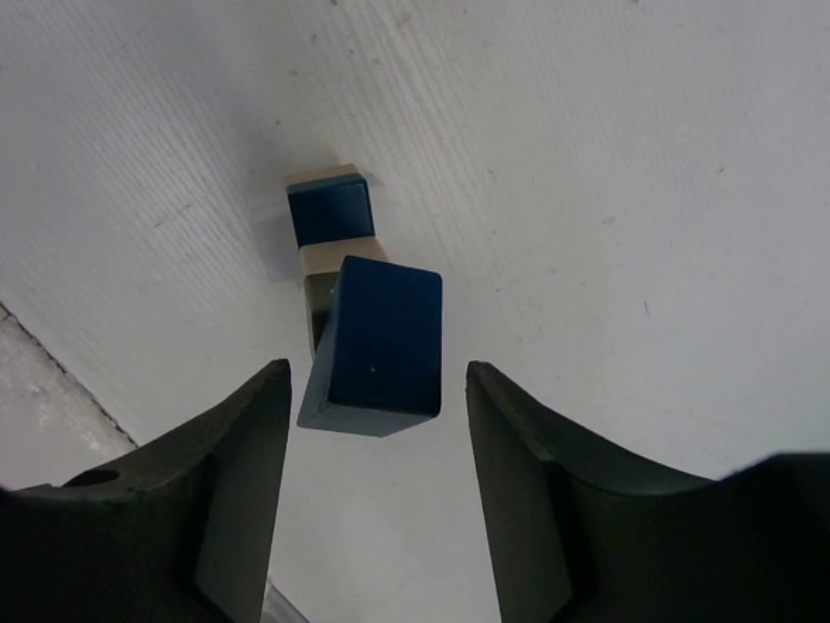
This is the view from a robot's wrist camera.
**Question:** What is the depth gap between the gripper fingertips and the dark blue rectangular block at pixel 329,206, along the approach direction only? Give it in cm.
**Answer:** 7.3cm

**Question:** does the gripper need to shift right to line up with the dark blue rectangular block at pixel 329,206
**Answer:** no

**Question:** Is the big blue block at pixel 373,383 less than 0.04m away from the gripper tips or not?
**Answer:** yes

